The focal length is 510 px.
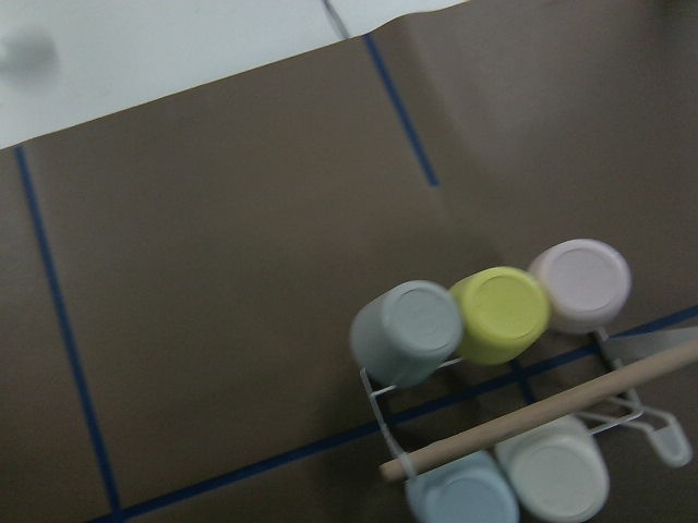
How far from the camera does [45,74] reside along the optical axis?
0.651 m

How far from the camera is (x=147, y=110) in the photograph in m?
0.548

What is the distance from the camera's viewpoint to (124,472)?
0.475 meters

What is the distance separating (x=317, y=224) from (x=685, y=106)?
16.14 inches

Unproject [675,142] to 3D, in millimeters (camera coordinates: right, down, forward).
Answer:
(341, -128, 528)

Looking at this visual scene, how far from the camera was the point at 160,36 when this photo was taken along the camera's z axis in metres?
0.657

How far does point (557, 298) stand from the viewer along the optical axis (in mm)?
389

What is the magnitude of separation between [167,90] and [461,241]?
0.404 meters

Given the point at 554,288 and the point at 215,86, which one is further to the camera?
the point at 215,86

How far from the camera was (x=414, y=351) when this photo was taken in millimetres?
343

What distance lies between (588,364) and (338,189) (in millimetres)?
300

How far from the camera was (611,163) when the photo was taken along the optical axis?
0.525 meters

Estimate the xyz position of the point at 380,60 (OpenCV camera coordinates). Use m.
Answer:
(0.033, -0.223, 0.554)

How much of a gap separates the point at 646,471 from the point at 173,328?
0.466 metres

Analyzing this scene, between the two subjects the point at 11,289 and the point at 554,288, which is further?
the point at 11,289

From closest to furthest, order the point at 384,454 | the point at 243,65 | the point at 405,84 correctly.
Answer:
the point at 384,454 → the point at 405,84 → the point at 243,65

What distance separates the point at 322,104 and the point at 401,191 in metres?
0.129

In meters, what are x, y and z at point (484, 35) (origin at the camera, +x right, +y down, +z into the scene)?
(0.149, -0.252, 0.557)

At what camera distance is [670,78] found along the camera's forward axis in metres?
0.543

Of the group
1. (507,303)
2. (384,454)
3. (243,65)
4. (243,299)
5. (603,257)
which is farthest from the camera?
(243,65)

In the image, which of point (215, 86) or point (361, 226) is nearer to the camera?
point (361, 226)

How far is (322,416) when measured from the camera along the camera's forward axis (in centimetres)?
48.1

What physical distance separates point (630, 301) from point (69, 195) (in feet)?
1.902
